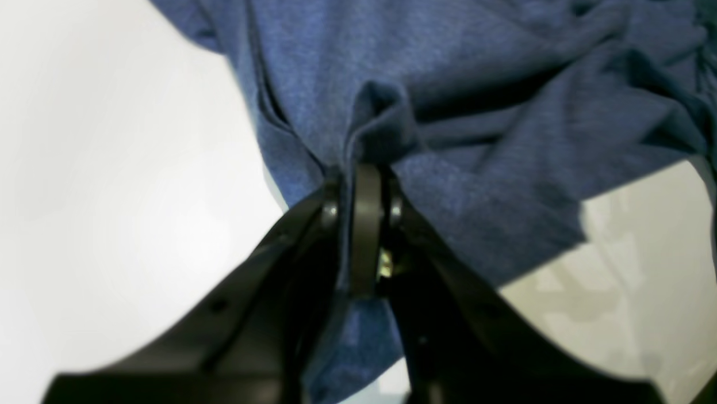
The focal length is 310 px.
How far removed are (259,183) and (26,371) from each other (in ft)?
0.574

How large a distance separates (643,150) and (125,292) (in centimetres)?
35.3

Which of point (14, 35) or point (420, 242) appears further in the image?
point (14, 35)

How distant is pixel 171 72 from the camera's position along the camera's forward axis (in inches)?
8.19

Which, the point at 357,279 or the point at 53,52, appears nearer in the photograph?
the point at 357,279

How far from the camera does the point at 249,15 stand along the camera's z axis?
7.28 inches

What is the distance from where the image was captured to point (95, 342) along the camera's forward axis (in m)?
0.184

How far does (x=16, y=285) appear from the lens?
18.6cm

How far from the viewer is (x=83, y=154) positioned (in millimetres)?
197

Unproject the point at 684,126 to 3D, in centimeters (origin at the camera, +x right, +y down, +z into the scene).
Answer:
(22.4, -5.2, 20.9)

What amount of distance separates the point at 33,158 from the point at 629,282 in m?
0.403

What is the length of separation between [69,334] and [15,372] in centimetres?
3.8

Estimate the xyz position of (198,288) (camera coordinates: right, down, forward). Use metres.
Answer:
(-0.097, 0.053, 0.189)

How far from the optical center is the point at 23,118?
0.197 meters

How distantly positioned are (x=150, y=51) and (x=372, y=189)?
0.670ft

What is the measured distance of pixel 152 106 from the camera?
204mm

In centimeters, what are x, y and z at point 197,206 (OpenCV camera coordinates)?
(-10.1, 0.3, 19.7)

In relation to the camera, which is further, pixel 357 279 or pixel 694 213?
pixel 694 213

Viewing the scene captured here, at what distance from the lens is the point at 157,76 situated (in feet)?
0.678

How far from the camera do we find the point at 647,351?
20.8 cm

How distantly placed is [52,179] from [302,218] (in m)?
0.203
